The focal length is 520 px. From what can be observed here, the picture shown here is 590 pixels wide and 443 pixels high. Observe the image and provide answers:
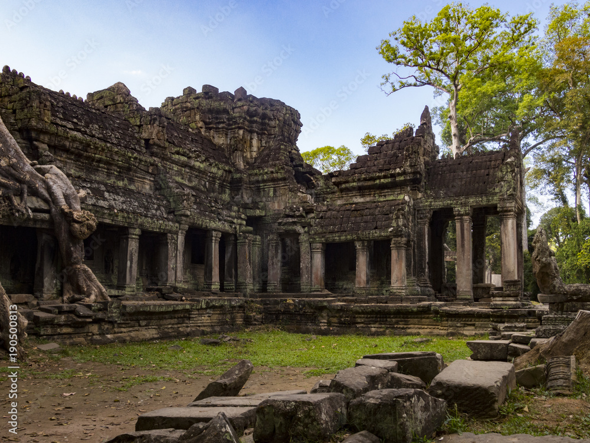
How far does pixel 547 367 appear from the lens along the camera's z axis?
565 cm

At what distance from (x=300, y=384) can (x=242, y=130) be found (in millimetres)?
16231

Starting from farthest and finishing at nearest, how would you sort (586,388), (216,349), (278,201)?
(278,201), (216,349), (586,388)

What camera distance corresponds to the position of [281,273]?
62.2 feet

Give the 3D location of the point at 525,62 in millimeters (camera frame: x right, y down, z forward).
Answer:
(12412, -8534, 28047)

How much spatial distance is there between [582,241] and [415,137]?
11.6 m

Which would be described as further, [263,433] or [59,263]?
[59,263]

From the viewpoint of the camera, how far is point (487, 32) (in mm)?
26812

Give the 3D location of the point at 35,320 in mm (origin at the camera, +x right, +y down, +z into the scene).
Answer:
(-4685, 1786, 9406)

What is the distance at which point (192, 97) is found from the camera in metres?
22.5

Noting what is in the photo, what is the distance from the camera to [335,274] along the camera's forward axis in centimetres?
1758

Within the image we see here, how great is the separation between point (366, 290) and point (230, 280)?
18.0ft

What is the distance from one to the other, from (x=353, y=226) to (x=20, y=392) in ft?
35.3

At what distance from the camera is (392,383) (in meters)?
5.30

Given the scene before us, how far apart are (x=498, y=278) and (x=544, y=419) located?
27586mm

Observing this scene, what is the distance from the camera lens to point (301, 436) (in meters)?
4.00

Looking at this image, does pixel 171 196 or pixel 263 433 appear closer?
pixel 263 433

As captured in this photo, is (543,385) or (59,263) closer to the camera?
(543,385)

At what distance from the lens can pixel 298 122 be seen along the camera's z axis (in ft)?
79.5

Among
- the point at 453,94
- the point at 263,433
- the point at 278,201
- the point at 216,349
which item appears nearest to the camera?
the point at 263,433

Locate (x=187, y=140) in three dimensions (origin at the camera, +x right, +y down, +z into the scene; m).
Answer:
(-3.92, -2.93, 18.95)

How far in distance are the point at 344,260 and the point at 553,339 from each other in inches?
443

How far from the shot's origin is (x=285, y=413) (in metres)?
4.07
